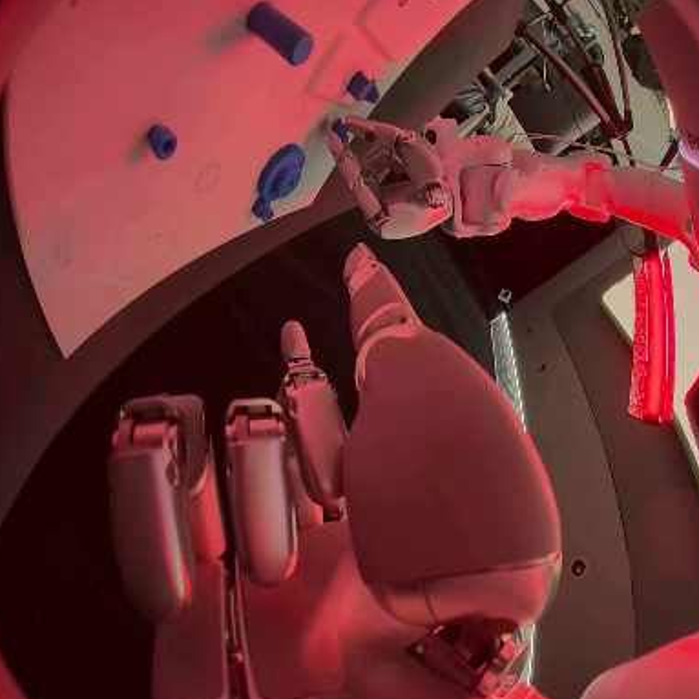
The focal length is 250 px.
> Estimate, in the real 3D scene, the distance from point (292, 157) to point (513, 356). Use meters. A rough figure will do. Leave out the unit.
2.71
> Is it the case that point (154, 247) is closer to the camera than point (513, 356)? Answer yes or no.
Yes
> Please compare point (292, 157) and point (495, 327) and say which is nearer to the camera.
point (292, 157)
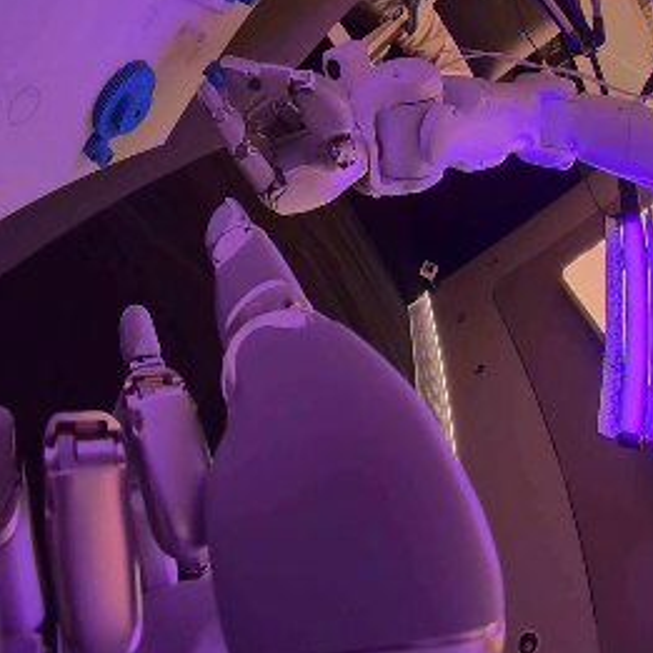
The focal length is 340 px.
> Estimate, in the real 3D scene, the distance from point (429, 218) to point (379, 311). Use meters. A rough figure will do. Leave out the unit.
1.01
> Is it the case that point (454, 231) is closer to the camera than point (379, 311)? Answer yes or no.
No
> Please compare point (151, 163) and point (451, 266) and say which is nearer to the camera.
point (151, 163)
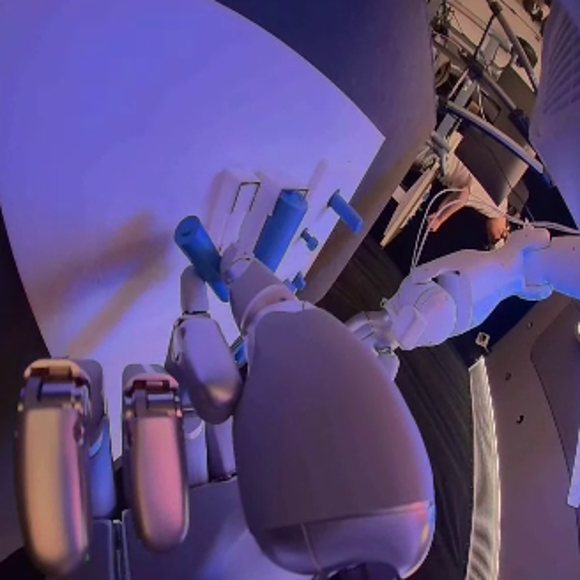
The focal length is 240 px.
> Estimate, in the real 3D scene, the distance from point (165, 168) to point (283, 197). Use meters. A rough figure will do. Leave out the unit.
0.08
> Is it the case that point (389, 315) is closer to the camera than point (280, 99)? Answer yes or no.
No
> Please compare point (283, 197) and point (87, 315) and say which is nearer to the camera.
point (87, 315)
